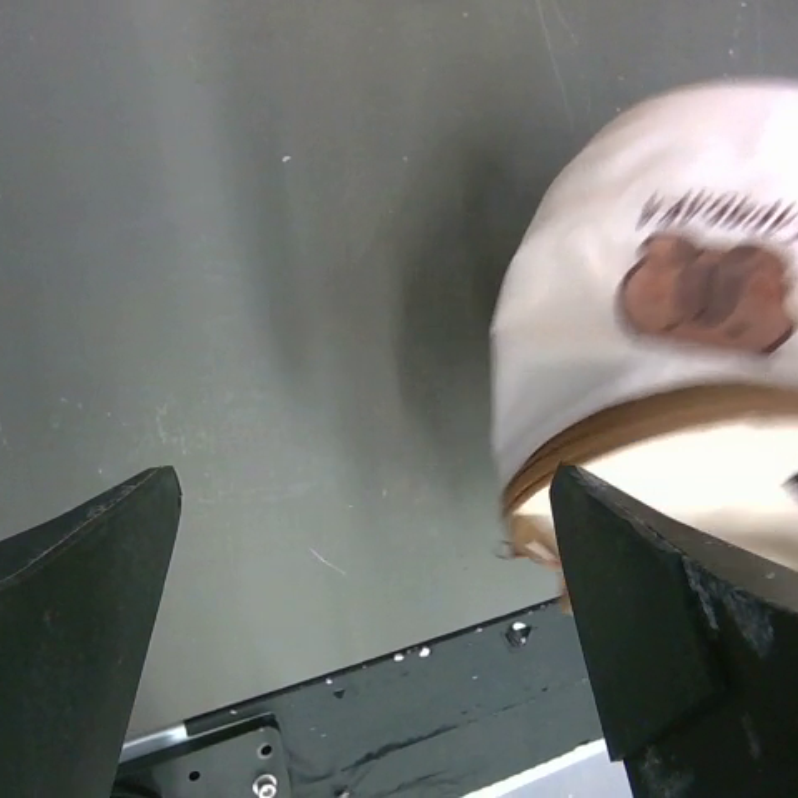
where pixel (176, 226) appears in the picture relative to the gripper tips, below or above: Above
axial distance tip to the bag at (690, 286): 99 mm
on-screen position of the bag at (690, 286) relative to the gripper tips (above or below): Above
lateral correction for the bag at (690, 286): Right
